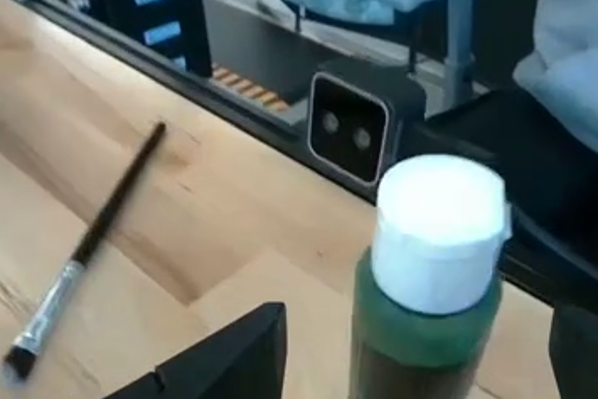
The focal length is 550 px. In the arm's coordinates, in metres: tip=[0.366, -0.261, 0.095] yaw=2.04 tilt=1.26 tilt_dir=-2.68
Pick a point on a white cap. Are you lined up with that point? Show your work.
White cap: pixel (440, 238)
Where the gripper would land, going straight down: (424, 341)
Error right in the picture ≈ 0.003 m
Error up in the picture ≈ 0.005 m
Picture right, in the arm's axes = (cos(yaw), sin(yaw)) = (cos(2.04), sin(2.04)) = (-0.452, 0.892)
Picture up, in the arm's axes = (-sin(yaw), cos(yaw)) = (-0.892, -0.452)
Move = error right × picture right + error up × picture up = 0.003 × (-0.452, 0.892) + 0.005 × (-0.892, -0.452) = (-0.006, 0.000) m
Goal = tip + move = (0.366, -0.261) + (-0.006, 0.000) = (0.360, -0.261) m
Distance to move = √((-0.006)² + 0.000²) = 0.006 m
Lined up (within 0.02 m)? 0.006 < 0.02, so yes
